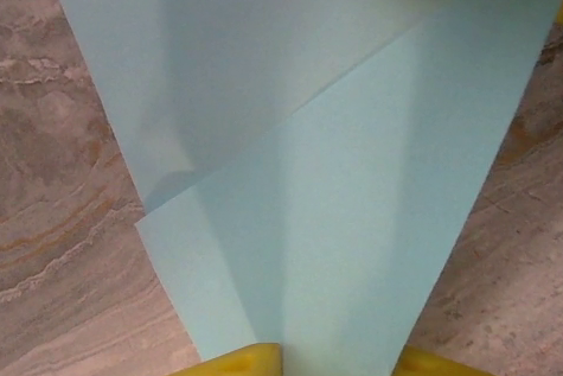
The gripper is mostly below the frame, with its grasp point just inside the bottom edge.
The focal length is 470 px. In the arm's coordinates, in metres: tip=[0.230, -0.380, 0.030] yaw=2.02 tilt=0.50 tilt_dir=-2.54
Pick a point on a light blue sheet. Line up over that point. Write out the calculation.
Light blue sheet: at (217, 19)
Where the gripper would land: (322, 367)
Offset right in the picture ≈ -0.023 m
Offset up in the picture ≈ 0.073 m
Picture right, in the arm's axes = (cos(yaw), sin(yaw)) = (cos(2.02), sin(2.02)) = (-0.434, 0.901)
Picture up, in the arm's axes = (-sin(yaw), cos(yaw)) = (-0.901, -0.434)
Move = offset right · picture right + offset up · picture up = -0.023 · (-0.434, 0.901) + 0.073 · (-0.901, -0.434) = (-0.056, -0.052) m
Goal = tip + move = (0.230, -0.380) + (-0.056, -0.052) = (0.174, -0.432) m
Distance to move = √((-0.056)² + (-0.052)²) = 0.076 m
Lined up to begin with (within 0.02 m)? 0.076 ≥ 0.02, so no
